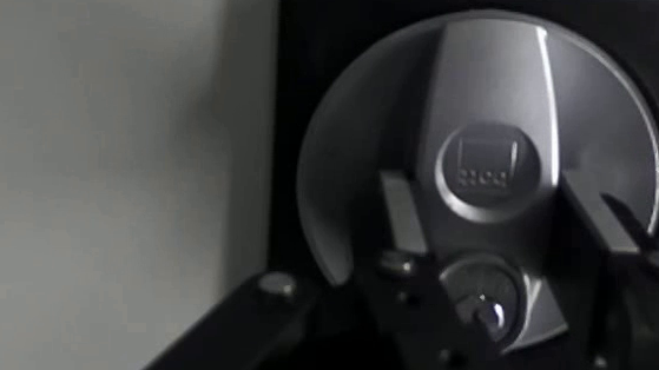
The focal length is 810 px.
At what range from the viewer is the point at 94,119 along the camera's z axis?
21.4 centimetres

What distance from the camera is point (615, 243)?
5.39 inches

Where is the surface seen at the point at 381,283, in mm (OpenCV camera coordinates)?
(7, 14, 118)

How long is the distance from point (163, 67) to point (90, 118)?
0.024 metres

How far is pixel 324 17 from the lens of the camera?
0.630ft

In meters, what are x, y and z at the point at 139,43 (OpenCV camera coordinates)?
(-0.050, -0.037, 0.209)

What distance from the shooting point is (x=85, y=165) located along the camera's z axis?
21.8cm

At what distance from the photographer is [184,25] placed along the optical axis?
0.207 metres

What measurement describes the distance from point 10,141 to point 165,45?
51 millimetres

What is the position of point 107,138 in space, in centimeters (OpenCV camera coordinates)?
(-5.9, -1.3, 21.5)

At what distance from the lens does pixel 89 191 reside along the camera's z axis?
0.219m

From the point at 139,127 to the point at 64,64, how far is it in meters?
0.026

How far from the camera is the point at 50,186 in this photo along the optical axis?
220mm

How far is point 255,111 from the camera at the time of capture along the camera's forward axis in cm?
21.1

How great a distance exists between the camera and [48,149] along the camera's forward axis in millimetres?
217
